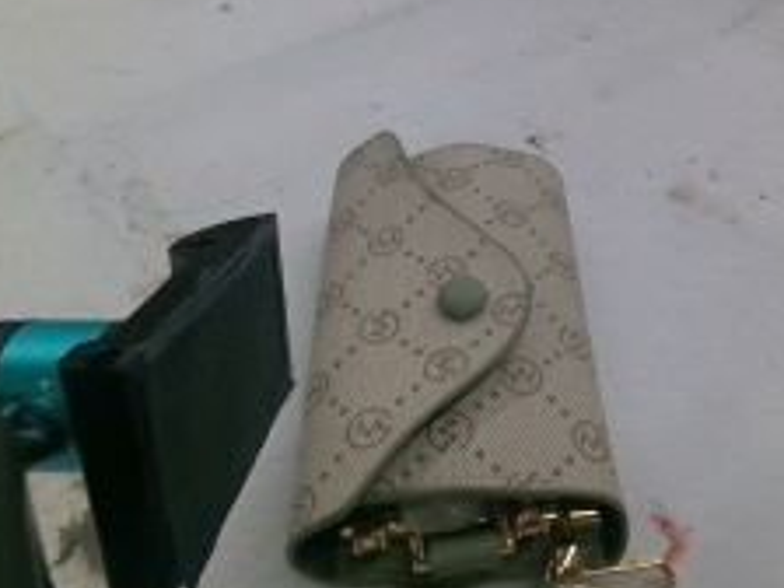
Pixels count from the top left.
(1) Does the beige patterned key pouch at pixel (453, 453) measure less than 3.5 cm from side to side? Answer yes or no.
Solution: No.
